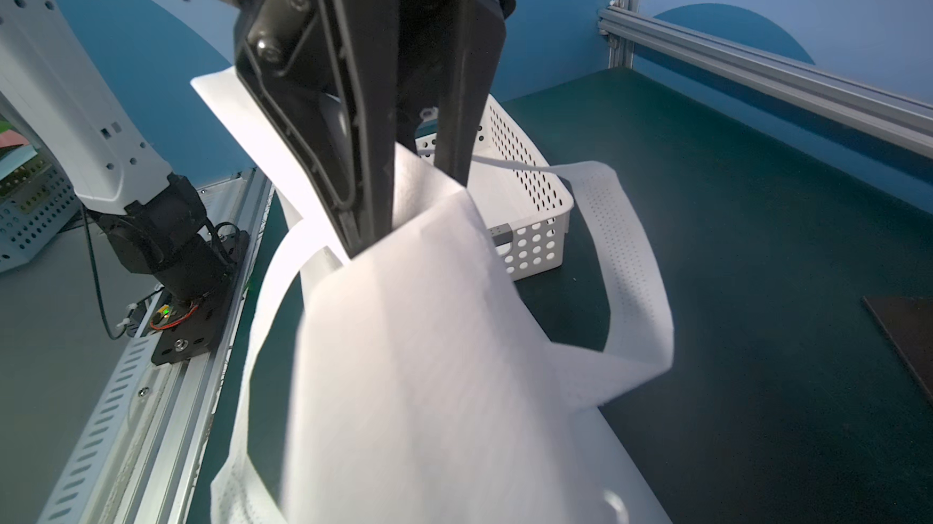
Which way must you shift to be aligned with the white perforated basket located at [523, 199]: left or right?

right

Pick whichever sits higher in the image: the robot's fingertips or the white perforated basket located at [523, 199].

the white perforated basket located at [523, 199]

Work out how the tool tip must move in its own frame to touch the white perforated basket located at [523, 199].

0.078 meters to the right / 0.059 meters down / 0.390 meters forward

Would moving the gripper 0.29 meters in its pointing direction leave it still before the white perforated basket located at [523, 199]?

yep

